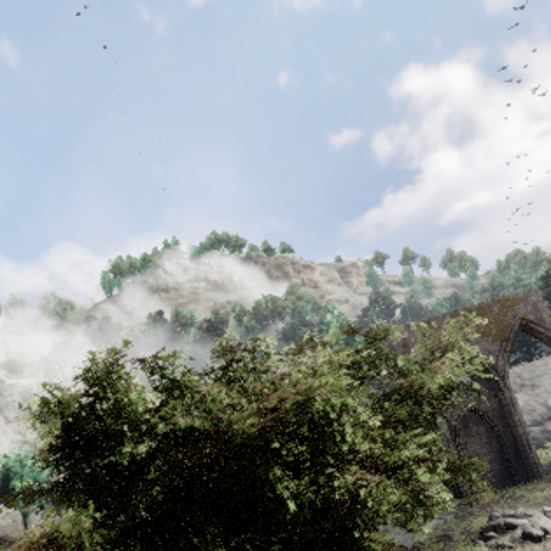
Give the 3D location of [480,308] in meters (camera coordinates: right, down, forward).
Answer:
(11.01, 2.25, 32.85)

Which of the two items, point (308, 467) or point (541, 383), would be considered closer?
point (308, 467)

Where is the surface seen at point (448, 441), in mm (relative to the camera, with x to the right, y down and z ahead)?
(8982, 9138, 30280)

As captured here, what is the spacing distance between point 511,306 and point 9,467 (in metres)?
42.5

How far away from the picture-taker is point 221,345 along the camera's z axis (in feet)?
54.9

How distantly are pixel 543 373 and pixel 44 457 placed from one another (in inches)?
1827

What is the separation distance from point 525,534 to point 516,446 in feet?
31.3

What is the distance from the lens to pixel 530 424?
43.5 metres

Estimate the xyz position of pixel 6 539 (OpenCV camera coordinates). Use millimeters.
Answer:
(-26022, 25645, 47978)

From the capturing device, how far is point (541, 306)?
108ft

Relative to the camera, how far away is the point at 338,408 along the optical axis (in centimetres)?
763

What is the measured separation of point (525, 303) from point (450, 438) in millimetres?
8549

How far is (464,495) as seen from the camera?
2935 cm

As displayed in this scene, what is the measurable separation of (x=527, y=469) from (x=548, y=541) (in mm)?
9262

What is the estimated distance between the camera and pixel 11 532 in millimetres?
49891

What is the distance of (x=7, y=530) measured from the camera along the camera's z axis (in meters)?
49.9

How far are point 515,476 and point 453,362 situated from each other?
905 inches

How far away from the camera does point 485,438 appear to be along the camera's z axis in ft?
101

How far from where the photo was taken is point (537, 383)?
46268 mm
